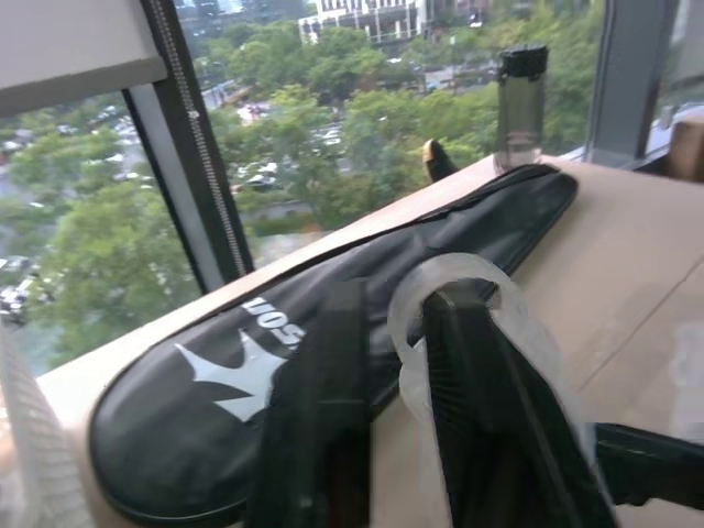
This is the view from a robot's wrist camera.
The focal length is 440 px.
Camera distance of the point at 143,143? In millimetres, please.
The point at 143,143 lies at roughly 756mm from the camera.
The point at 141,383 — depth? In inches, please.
The camera sees the point at 141,383 at a depth of 14.8in.
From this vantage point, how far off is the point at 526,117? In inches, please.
In camera coordinates, the point at 526,117 has a depth of 24.6in.
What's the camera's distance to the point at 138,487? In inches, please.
The point at 138,487 lies at roughly 11.7in from the camera.
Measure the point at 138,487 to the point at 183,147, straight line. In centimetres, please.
As the crow flies, the point at 138,487 to the point at 183,147 is 48.0cm.
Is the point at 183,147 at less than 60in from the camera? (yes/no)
Yes.
